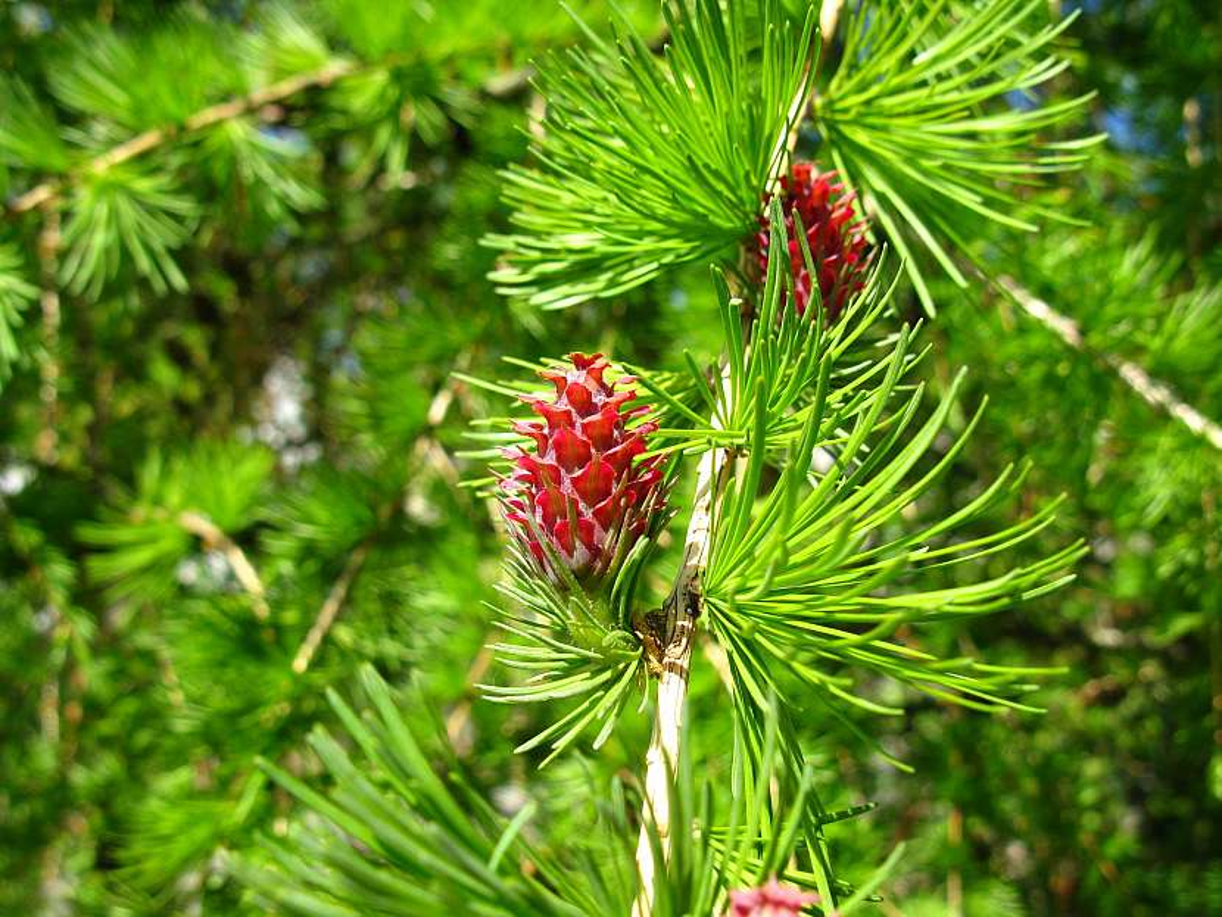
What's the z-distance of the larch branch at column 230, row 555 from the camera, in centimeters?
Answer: 22.5
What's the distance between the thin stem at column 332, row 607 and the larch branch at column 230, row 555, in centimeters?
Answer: 3.6
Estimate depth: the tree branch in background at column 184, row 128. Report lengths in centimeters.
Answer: 20.5
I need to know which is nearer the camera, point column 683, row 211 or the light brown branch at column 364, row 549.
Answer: point column 683, row 211
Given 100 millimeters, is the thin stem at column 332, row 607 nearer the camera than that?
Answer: No.
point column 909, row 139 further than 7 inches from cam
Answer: No.
